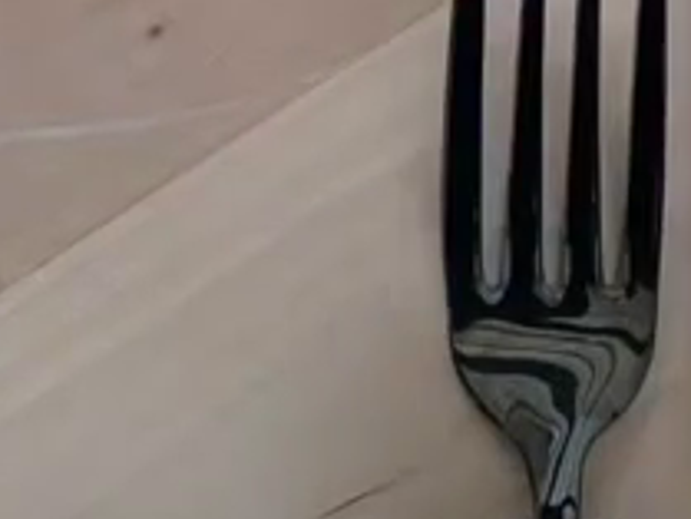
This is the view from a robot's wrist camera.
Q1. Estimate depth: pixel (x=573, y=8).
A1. 11.4 cm

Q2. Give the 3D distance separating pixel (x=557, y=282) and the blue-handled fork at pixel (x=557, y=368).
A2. 0.9 cm

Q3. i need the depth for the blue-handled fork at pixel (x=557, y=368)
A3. 10.7 cm

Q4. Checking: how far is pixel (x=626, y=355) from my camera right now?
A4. 10.7 cm

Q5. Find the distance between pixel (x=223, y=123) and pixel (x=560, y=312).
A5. 4.0 cm

